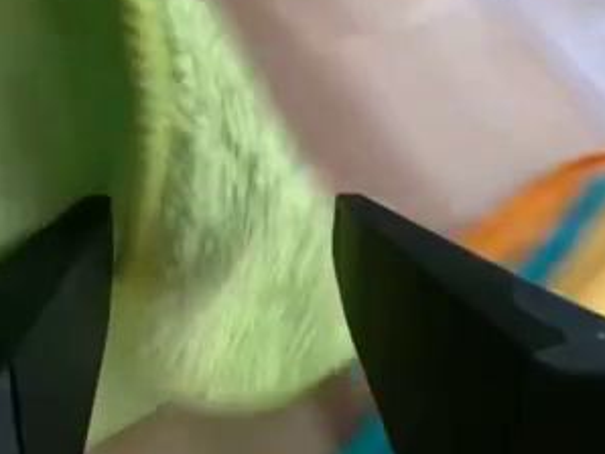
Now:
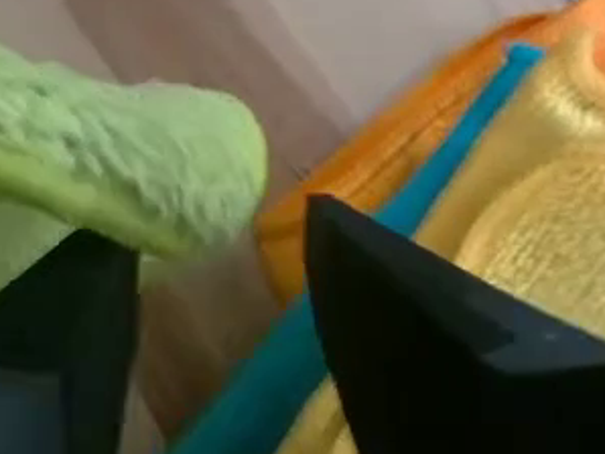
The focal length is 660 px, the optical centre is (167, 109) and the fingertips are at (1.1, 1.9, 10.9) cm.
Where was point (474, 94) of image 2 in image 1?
[563, 204]
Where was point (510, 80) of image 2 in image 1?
[599, 194]
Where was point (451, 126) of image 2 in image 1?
[545, 229]
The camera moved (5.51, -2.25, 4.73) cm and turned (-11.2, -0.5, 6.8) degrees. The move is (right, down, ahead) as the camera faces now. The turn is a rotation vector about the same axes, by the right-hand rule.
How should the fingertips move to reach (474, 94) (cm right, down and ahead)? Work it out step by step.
In image 1: (563, 204)
Lens distortion: small
Without the rotation = (563, 204) rotated by (11.2, 0.5, -6.8) degrees = (571, 27)
Disparity in x = 571 - 474 = 97 px
Pixels from centre = 571 - 167 = 404 px
Depth = (focal length * move right - pixels from centre * move ahead) / disparity = (660 * 5.51 - 404 * 4.73) / 97 = (3636.6 - 1910.92) / 97 = 1725.68 / 97 = 17.8 cm
Right of the camera = (x - centre x) * depth / focal length = (474 - 167) * 17.8 / 660 = 8.3 cm
Down from the camera = (y - centre y) * depth / focal length = (94 - 109) * 17.8 / 660 = -0.4 cm
Offset = (right, down, depth) - fingertips = (8.3, -0.4, 17.8) - (1.1, 1.9, 10.9) = (7.2, -2.3, 6.9) cm
Between the fingers? no
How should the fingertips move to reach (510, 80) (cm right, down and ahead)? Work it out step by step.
In image 1: (599, 194)
Lens distortion: small
Without the rotation = (599, 194) rotated by (11.2, 0.5, -6.8) degrees = (607, 12)
Disparity in x = 607 - 510 = 97 px
Pixels from centre = 607 - 167 = 440 px
Depth = (focal length * move right - pixels from centre * move ahead) / disparity = (660 * 5.51 - 440 * 4.73) / 97 = (3636.6 - 2081.2) / 97 = 1555.4 / 97 = 16.0 cm
Right of the camera = (x - centre x) * depth / focal length = (510 - 167) * 16.0 / 660 = 8.3 cm
Down from the camera = (y - centre y) * depth / focal length = (80 - 109) * 16.0 / 660 = -0.7 cm
Offset = (right, down, depth) - fingertips = (8.3, -0.7, 16.0) - (1.1, 1.9, 10.9) = (7.2, -2.6, 5.1) cm
Between the fingers? no
